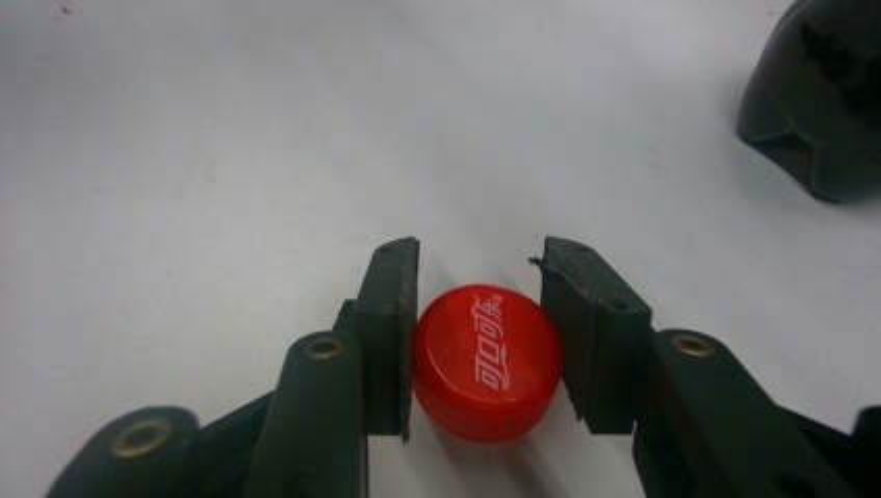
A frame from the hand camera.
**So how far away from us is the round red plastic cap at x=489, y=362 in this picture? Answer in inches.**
2.9 inches

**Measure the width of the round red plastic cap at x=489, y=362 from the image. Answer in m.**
0.024 meters

